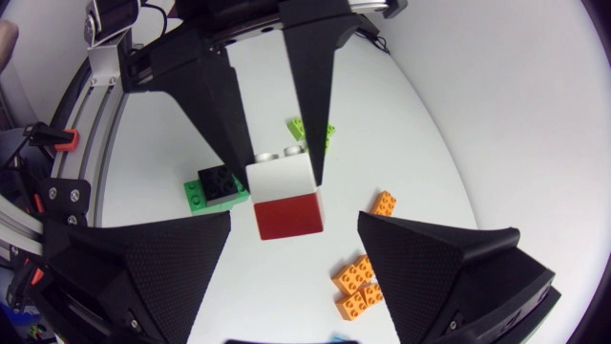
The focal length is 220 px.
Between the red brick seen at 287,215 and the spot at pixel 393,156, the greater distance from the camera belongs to the spot at pixel 393,156.
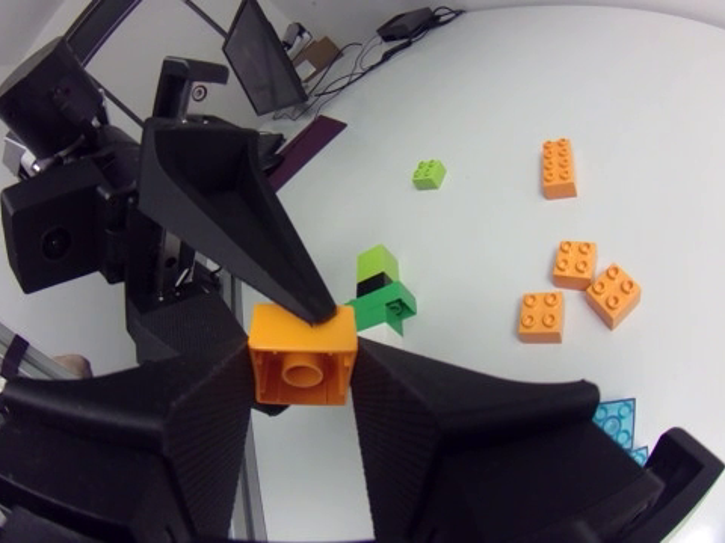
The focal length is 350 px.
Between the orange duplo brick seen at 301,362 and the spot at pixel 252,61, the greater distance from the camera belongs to the spot at pixel 252,61.
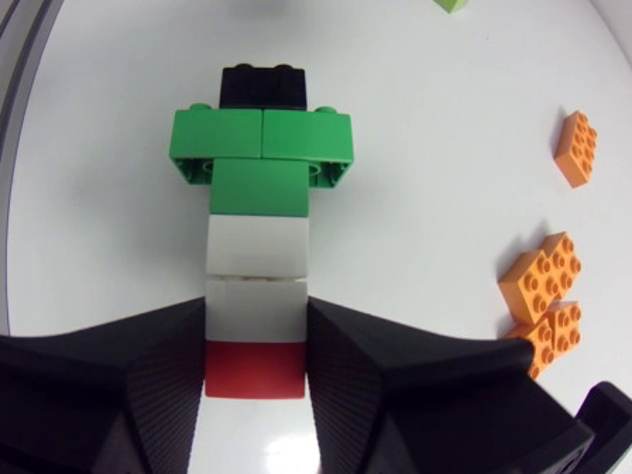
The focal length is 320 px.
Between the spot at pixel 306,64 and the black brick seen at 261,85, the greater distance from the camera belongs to the spot at pixel 306,64.
